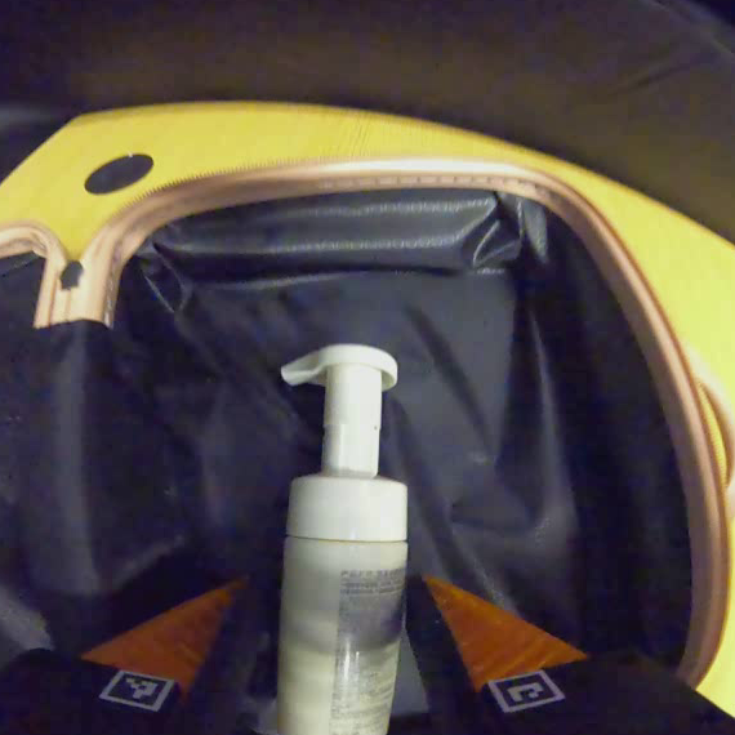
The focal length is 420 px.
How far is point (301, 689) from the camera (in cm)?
10.9
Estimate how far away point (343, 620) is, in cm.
11.4
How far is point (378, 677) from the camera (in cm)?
11.2
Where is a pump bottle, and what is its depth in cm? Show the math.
Location: (347, 504)
Opposite edges: (285, 547), (407, 548)
Size in pixels = √((407 - 285)² + (548 - 547)²) = 122 px
Actual size ≈ 3.9 cm
Depth = focal length · actual size / size in pixels = 420 · 3.9 / 122 = 13.4 cm
